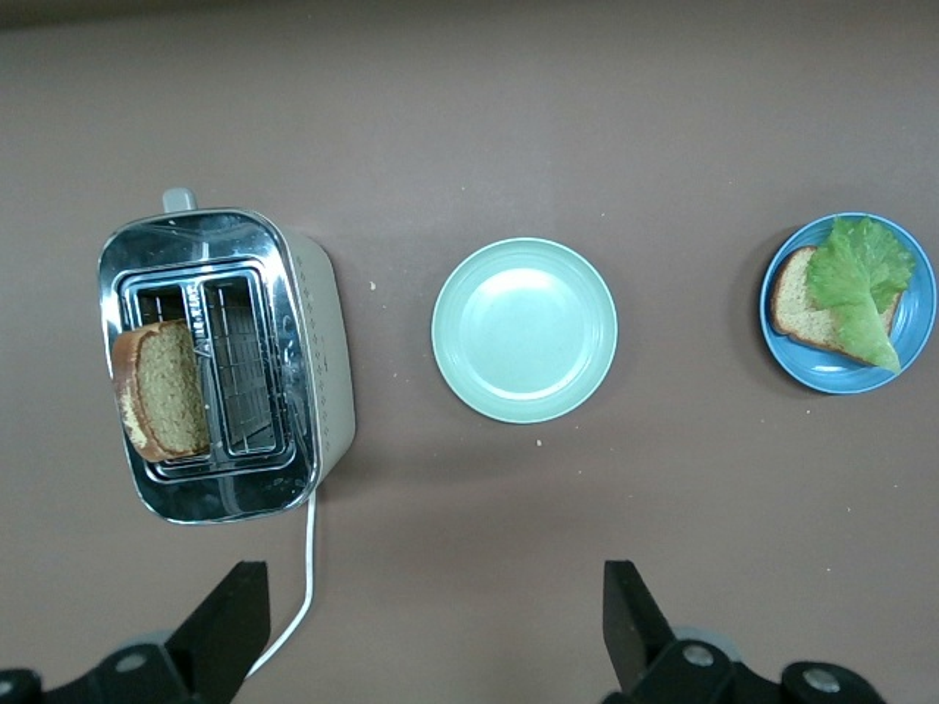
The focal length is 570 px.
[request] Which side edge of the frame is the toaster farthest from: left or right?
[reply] Right
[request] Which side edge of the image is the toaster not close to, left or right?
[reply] Right
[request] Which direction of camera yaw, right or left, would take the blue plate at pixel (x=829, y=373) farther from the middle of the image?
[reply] Left
